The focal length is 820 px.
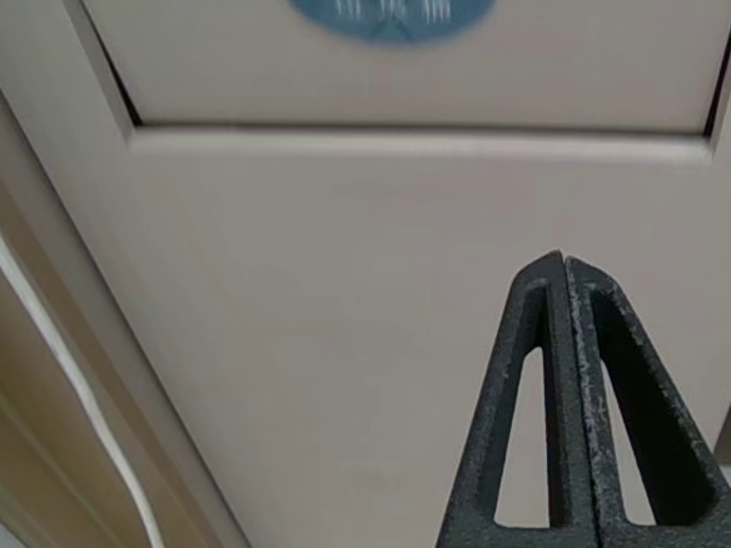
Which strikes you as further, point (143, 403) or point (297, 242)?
point (143, 403)

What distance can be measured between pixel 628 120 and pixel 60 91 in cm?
27.6

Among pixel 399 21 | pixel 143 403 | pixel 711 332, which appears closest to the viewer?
pixel 399 21

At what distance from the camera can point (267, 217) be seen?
464 millimetres

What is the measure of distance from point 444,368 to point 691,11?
0.282 metres

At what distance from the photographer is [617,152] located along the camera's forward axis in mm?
397

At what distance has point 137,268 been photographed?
1.684 ft

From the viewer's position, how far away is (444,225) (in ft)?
1.474

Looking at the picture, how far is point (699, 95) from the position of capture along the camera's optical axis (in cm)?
37.7

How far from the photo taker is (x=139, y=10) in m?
0.392

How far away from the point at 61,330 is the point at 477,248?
23.6 centimetres

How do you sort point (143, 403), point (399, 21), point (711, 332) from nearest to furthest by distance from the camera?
point (399, 21) → point (711, 332) → point (143, 403)

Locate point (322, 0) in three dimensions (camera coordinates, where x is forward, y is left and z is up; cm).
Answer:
(37.3, 1.7, 12.1)

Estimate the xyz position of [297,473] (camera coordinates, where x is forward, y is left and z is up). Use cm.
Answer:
(68.3, 5.5, -16.5)

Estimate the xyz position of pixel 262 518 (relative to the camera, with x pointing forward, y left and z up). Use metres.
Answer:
(0.754, 0.092, -0.223)

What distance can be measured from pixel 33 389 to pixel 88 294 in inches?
3.13

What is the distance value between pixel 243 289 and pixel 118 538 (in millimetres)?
289

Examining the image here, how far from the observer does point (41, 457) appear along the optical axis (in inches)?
23.13

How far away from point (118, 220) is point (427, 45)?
0.207 m

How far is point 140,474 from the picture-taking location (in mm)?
598

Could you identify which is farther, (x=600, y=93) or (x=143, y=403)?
(x=143, y=403)

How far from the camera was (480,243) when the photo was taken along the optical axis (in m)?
0.455
